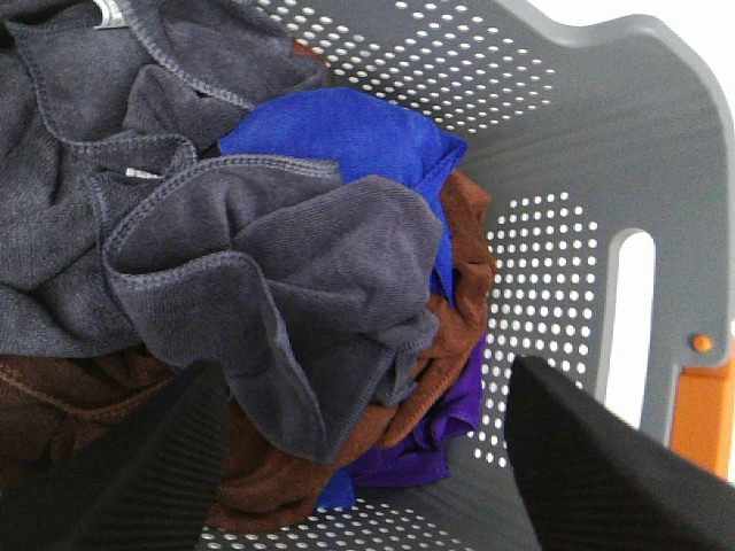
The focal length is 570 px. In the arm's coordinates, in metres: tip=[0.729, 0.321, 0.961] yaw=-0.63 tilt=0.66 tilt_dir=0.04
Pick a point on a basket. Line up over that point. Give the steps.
Basket: pixel (595, 126)
Spot straight below the gripper: (195, 334)
Offset right in the picture ~ 0.216 m
Offset up in the picture ~ 0.109 m
Picture right, in the arm's axes = (cos(yaw), sin(yaw)) = (cos(-0.63), sin(-0.63)) = (0.808, -0.589)
Picture up, in the arm's axes = (-sin(yaw), cos(yaw)) = (0.589, 0.808)
Move = offset right * picture right + offset up * picture up = 0.216 * (0.808, -0.589) + 0.109 * (0.589, 0.808) = (0.239, -0.039) m
Target = tip + move = (0.729, 0.321) + (0.239, -0.039) = (0.968, 0.282) m
Length of the move = sqrt(0.239**2 + (-0.039)**2) = 0.242 m
Lined up already (within 0.02 m)? 0.242 >= 0.02, so no
